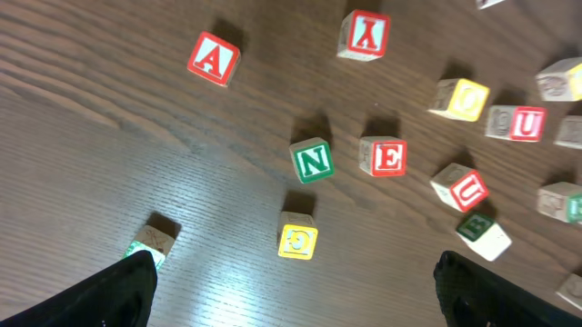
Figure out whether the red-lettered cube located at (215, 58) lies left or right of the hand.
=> Left
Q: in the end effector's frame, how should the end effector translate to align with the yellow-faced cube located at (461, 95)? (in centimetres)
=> 14.0 centimetres to the right, 1.6 centimetres up
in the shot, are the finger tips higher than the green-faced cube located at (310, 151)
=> No
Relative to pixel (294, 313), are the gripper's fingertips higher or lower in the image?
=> Higher
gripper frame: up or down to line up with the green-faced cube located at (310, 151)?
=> Down
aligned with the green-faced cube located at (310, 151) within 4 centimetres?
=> Yes
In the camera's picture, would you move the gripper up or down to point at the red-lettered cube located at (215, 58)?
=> Up
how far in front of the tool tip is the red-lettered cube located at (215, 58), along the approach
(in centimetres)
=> Roughly 15.6 centimetres
